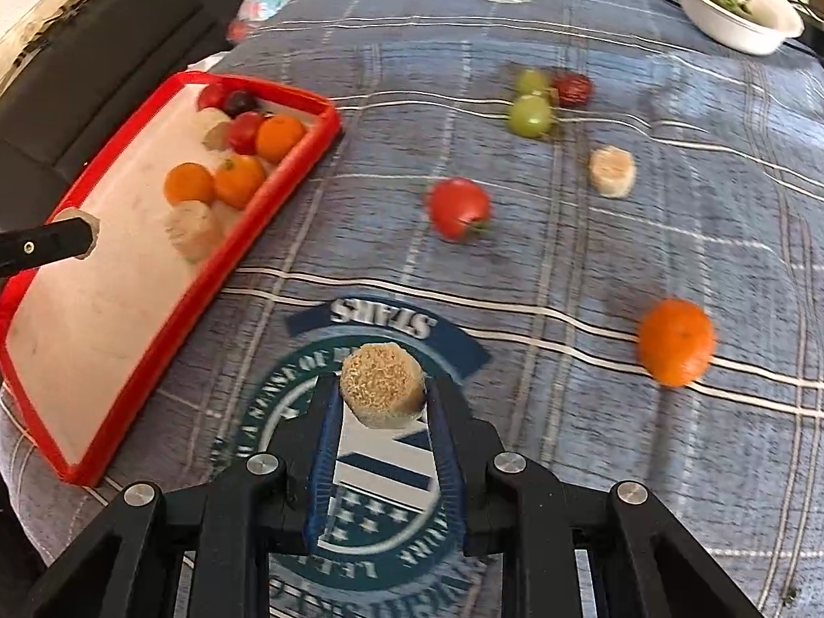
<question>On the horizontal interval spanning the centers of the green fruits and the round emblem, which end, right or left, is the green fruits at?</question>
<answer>Right</answer>
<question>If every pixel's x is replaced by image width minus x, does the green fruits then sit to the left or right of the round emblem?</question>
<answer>Left</answer>
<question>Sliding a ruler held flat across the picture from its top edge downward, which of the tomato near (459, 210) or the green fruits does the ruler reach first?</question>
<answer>The green fruits</answer>
